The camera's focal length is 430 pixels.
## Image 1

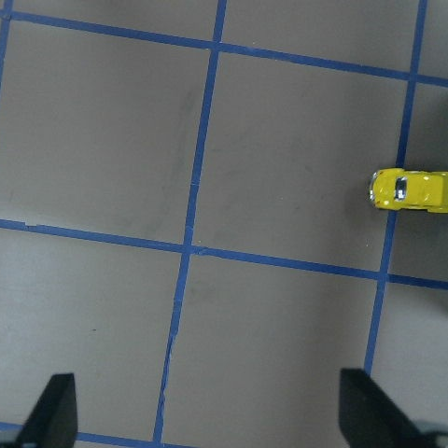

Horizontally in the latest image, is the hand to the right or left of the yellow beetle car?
left

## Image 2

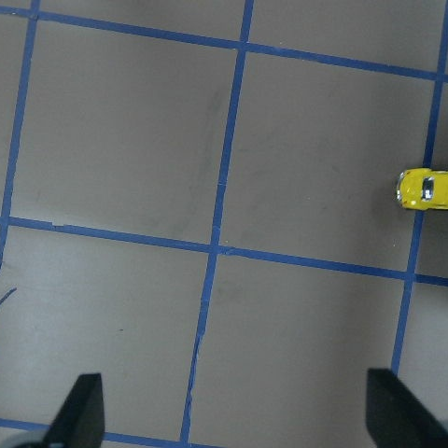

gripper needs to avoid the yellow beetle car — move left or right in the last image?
left

